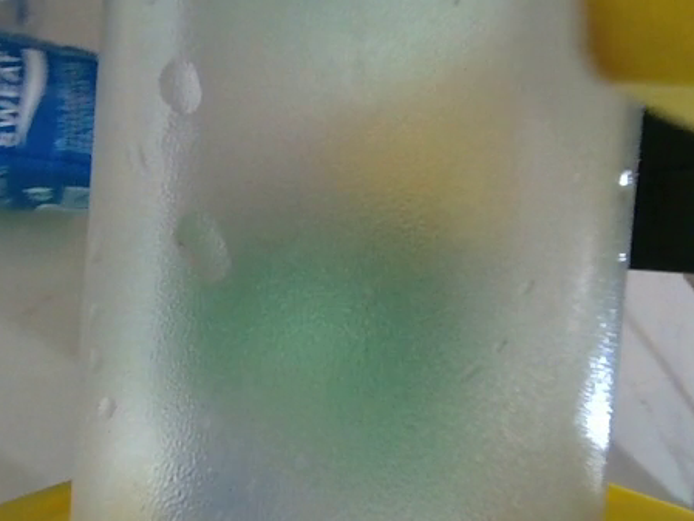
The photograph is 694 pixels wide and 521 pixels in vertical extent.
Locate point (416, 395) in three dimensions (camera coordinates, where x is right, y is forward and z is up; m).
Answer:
(0.006, 0.058, -0.013)

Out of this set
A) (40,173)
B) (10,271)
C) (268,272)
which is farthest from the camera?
(10,271)

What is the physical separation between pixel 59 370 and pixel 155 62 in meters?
0.196

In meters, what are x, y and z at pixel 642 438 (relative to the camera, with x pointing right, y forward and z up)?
(0.203, 0.424, -0.123)

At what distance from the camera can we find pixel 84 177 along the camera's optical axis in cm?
20.9

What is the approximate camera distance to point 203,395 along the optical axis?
5.7 centimetres

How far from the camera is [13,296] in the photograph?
0.223 meters

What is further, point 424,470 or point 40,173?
point 40,173

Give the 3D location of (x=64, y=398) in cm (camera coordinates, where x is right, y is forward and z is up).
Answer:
(-10.5, 21.8, -5.1)

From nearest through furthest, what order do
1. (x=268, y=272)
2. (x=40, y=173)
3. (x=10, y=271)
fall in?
(x=268, y=272), (x=40, y=173), (x=10, y=271)

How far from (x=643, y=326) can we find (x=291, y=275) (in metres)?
0.506

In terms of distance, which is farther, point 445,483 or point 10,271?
point 10,271

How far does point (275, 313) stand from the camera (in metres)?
0.057

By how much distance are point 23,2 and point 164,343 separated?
0.789ft

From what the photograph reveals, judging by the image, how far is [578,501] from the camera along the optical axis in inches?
2.43

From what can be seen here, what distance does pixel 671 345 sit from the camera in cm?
51.1

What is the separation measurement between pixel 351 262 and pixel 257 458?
0.068 ft

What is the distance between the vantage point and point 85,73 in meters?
0.210

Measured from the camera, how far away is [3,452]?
0.198 meters

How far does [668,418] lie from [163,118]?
1.609ft

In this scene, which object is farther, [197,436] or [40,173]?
[40,173]

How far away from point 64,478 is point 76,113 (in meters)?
0.127

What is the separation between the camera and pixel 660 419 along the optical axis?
0.449m
